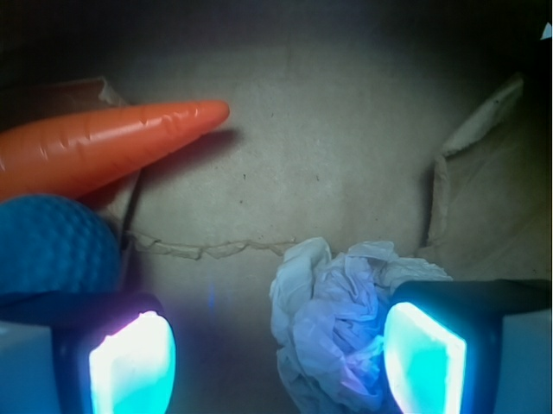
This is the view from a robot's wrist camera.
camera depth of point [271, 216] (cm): 10
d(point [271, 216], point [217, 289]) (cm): 3
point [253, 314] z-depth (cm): 9
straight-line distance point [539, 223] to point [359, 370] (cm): 8
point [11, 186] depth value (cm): 8
